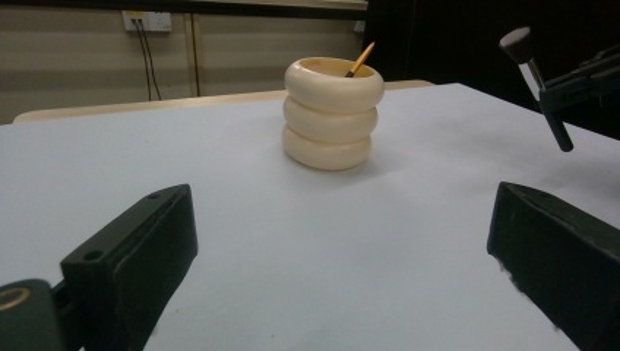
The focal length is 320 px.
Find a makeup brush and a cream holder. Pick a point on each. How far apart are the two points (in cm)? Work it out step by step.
Makeup brush: at (363, 59), depth: about 34.1 cm
Cream holder: at (329, 103), depth: about 29.3 cm
Offset across the image: about 7.0 cm
Depth offset = 34.1 - 29.3 = 4.8 cm
Distance = sqrt(offset across the image^2 + depth offset^2) = sqrt(7.0^2 + 4.8^2) = 8.5 cm
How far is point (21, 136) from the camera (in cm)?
33.5
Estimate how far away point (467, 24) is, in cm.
122.6
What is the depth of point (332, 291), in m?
0.209
